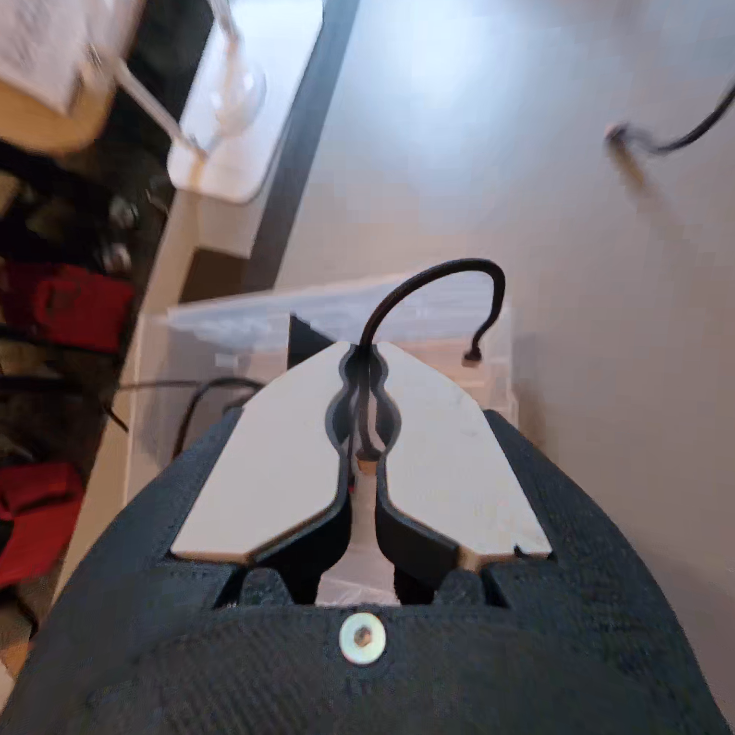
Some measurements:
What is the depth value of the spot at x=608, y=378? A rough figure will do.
Approximately 27 centimetres
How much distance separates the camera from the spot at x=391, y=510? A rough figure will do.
Approximately 7 centimetres
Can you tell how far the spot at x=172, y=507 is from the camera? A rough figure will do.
Approximately 7 centimetres
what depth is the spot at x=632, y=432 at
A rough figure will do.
Approximately 26 centimetres
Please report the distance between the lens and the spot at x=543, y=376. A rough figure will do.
Approximately 28 centimetres
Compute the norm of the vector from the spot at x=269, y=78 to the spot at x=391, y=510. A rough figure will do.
Approximately 52 centimetres
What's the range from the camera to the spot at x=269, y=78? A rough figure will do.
Approximately 44 centimetres
